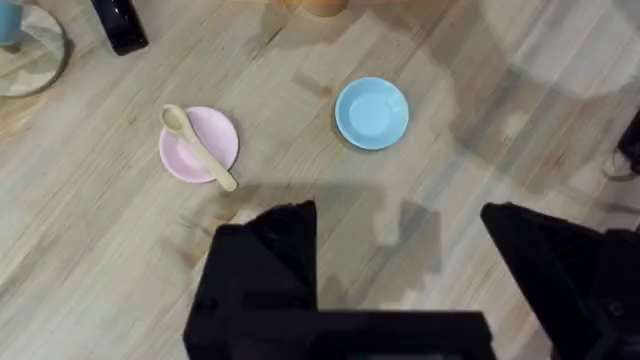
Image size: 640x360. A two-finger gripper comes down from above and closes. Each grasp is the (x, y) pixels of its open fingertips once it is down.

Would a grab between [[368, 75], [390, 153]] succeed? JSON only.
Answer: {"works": true}

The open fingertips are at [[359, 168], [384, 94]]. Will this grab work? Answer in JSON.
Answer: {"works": false, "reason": "finger_hits_object"}

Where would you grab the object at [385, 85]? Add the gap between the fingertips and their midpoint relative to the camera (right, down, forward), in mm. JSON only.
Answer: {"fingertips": [[336, 91], [403, 140]], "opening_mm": 90, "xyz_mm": [58, -74, 396]}

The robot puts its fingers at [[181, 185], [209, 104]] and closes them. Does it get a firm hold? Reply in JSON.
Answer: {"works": true}

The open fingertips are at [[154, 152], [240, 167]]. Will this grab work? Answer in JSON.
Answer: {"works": true}

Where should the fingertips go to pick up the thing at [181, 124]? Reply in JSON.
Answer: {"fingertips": [[173, 181], [231, 115]]}

